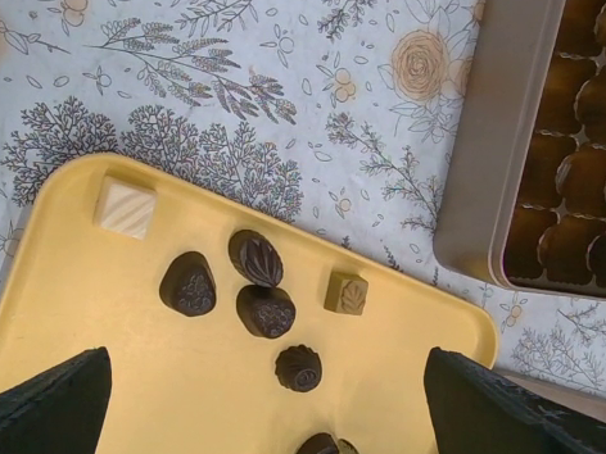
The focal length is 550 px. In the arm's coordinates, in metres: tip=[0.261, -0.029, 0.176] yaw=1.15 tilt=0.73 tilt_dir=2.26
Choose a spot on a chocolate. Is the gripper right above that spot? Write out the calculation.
Chocolate: pixel (186, 289)
Where the gripper would land: (163, 264)
Offset right in the image ≈ 0.009 m
Offset up in the image ≈ -0.012 m
Image right, in the arm's axes = (cos(yaw), sin(yaw)) = (cos(1.15), sin(1.15)) = (0.408, 0.913)
Image up, in the arm's axes = (-sin(yaw), cos(yaw)) = (-0.913, 0.408)
Move = offset right × image right + offset up × image up = 0.009 × (0.408, 0.913) + (-0.012) × (-0.913, 0.408) = (0.015, 0.003) m
New position = tip + move = (0.261, -0.029) + (0.015, 0.003) = (0.276, -0.026) m
Distance to move = √(0.015² + 0.003²) = 0.015 m
Lined up (within 0.02 m)? 0.015 < 0.02, so yes
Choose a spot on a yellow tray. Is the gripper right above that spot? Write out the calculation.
Yellow tray: pixel (206, 430)
Where the gripper would land: (163, 264)
Offset right in the image ≈ 0.021 m
Offset up in the image ≈ -0.103 m
Image right, in the arm's axes = (cos(yaw), sin(yaw)) = (cos(1.15), sin(1.15)) = (0.408, 0.913)
Image up, in the arm's axes = (-sin(yaw), cos(yaw)) = (-0.913, 0.408)
Move = offset right × image right + offset up × image up = 0.021 × (0.408, 0.913) + (-0.103) × (-0.913, 0.408) = (0.103, -0.023) m
New position = tip + move = (0.261, -0.029) + (0.103, -0.023) = (0.364, -0.052) m
Distance to move = √(0.103² + (-0.023)²) = 0.106 m
Lined up (within 0.02 m)? 0.106 ≥ 0.02, so no
